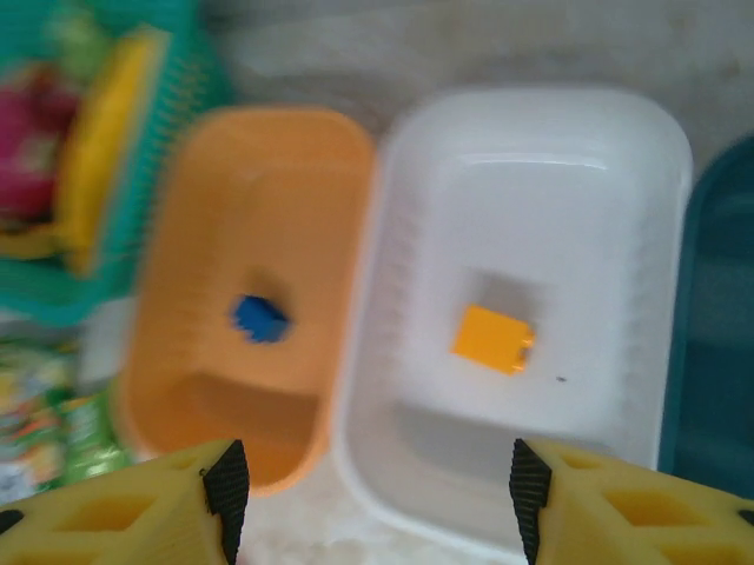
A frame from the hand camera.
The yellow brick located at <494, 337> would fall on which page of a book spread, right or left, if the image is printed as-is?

right

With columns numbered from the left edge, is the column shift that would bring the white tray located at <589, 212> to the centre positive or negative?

negative

